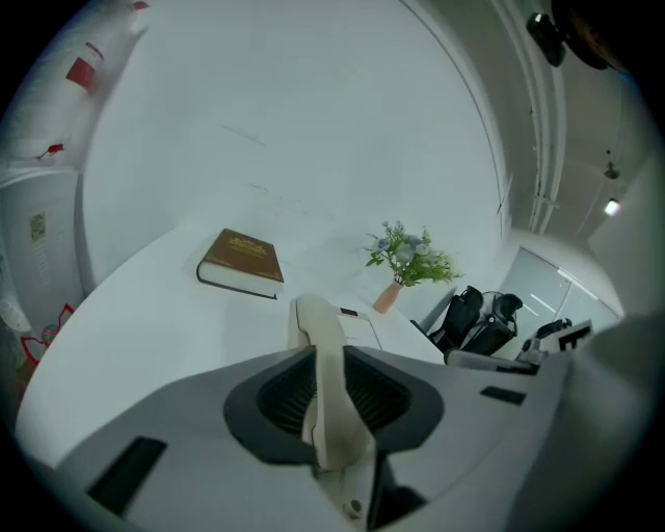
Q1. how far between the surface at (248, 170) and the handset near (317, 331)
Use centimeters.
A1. 43.1

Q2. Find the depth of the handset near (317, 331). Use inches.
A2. 6.3

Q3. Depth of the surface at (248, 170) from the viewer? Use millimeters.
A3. 353

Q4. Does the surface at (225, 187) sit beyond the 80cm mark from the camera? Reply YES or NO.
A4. NO

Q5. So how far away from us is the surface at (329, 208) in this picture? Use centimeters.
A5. 49.8

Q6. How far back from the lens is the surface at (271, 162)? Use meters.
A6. 0.367

